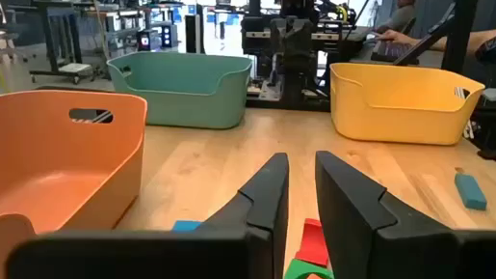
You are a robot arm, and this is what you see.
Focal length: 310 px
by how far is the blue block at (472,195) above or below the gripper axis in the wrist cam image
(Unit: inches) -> Down: 7.2 inches.
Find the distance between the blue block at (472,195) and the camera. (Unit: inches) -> 16.2 inches.
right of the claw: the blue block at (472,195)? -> Yes.
